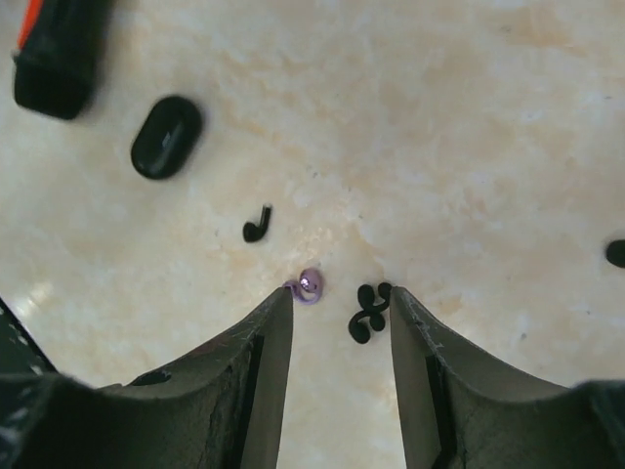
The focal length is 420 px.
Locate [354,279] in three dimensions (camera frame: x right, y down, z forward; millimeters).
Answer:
(32, 34, 315)

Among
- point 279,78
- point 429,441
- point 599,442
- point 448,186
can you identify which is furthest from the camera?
point 279,78

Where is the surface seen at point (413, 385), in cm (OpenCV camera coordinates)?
(2.3, 3.4, 9.3)

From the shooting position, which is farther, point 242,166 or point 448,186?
point 242,166

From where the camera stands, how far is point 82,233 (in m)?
0.357

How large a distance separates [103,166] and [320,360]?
23.1 cm

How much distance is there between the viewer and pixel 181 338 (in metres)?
0.342

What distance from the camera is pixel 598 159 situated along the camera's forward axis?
11.03 inches

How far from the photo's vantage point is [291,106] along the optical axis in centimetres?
32.3

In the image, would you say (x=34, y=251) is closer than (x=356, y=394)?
No

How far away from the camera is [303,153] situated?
32.1cm

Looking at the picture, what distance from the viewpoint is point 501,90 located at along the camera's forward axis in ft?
0.960

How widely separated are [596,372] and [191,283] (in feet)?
1.011

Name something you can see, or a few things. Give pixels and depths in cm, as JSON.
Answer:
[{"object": "single black bud", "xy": [255, 228], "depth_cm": 32.2}, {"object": "purple bud", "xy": [308, 283], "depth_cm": 31.1}]

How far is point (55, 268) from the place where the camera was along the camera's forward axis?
362 millimetres

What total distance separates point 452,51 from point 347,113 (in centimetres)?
8.9

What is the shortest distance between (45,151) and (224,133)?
15.2cm

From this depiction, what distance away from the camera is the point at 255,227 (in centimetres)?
32.2
